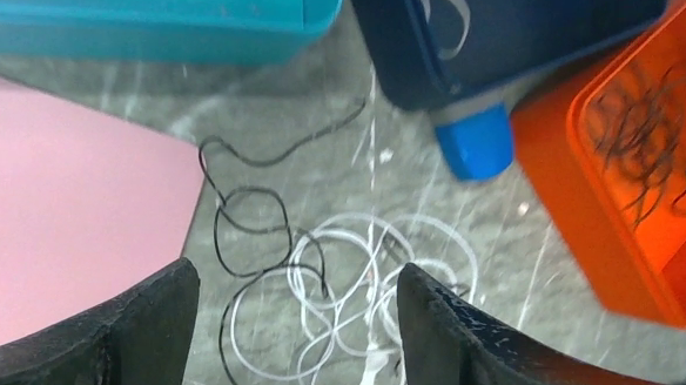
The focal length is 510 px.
the blue eraser @ 475,137 distance from fingertips = 7.7 in
forward reach from the jaw tips to the orange tray @ 661,155 = 8.0 in
left/right shift for the orange tray @ 661,155 = right 10.8 in
